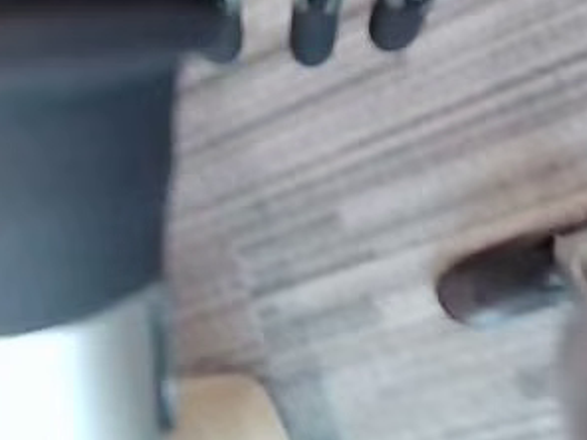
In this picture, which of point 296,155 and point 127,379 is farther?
point 296,155

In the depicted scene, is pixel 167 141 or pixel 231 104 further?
pixel 231 104

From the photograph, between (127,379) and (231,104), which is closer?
(127,379)

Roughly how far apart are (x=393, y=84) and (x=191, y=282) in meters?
0.280

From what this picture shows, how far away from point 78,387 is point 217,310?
55.3 cm

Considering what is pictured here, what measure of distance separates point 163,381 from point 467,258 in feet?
1.693

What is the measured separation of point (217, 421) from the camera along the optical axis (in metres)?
0.445

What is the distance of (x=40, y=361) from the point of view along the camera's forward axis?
52mm

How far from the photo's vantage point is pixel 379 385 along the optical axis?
56.0 cm

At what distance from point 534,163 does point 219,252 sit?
30.0cm

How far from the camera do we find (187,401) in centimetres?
45.1

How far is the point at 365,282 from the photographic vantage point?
0.571 meters

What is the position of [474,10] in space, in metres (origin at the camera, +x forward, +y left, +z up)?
(0.571, -0.166, 0.194)

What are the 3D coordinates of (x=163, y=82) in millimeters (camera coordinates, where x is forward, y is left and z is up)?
(49, 11, 12)

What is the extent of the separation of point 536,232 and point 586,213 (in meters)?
0.041

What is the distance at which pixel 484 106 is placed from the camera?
56.1cm

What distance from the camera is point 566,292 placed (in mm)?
510

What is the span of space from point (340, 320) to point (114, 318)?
1.730ft

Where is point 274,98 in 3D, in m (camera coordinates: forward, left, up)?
(0.608, 0.020, 0.125)

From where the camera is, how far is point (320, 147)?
0.593m

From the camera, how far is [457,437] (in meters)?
0.543
